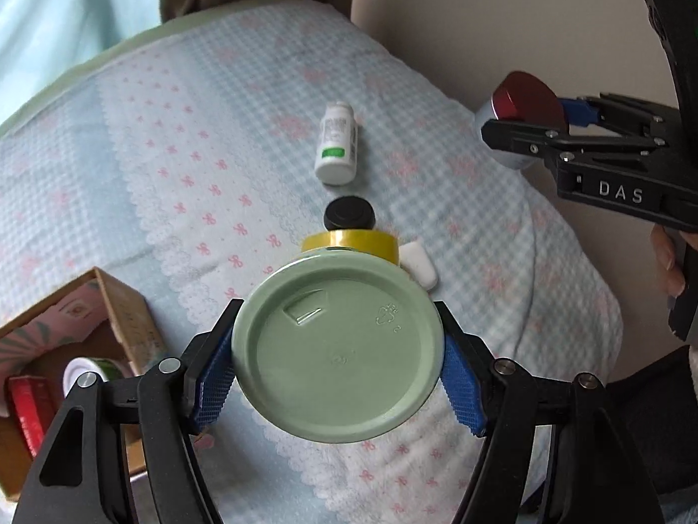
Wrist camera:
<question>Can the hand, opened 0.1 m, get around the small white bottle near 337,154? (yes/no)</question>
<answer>yes</answer>
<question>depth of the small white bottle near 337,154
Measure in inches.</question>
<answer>approx. 13.7 in</answer>
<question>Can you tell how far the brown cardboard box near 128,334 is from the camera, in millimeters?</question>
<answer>approx. 197 mm</answer>
